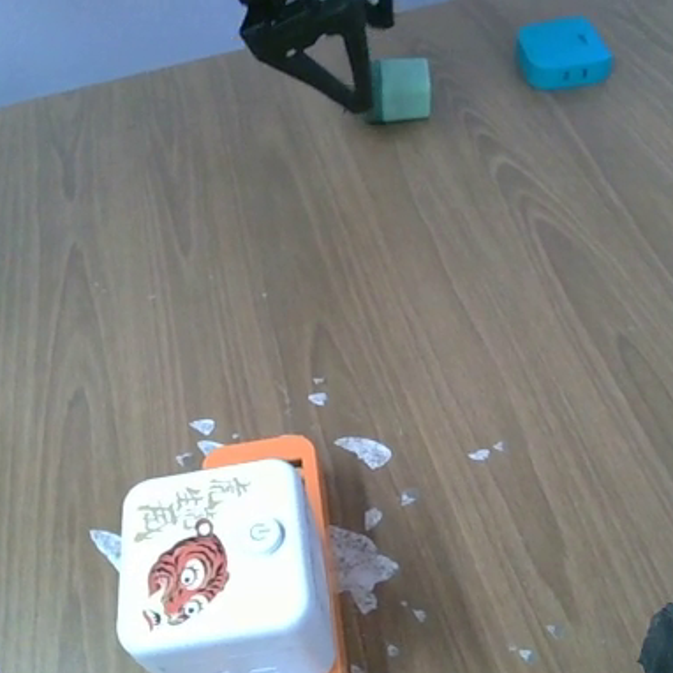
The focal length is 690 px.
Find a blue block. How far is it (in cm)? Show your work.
Location: (564, 51)
Endpoints: (518, 61), (606, 46)
Apparent size = √((606 − 518)² + (61 − 46)²) = 89 px
Actual size ≈ 6.0 cm
Distance from the camera = focal length × actual size ÷ apparent size = 690 × 6.0 ÷ 89 = 46.5 cm
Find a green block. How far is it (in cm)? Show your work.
Location: (404, 87)
Endpoints: (399, 59), (399, 120)
Apparent size = 120 − 59 = 61 px
Actual size ≈ 4.3 cm
Distance from the camera = focal length × actual size ÷ apparent size = 690 × 4.3 ÷ 61 = 48.6 cm
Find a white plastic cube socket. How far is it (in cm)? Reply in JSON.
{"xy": [222, 613], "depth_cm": 18.9}
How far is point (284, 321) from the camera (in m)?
0.379
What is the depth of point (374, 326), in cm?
36.9
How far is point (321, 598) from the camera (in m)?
0.205
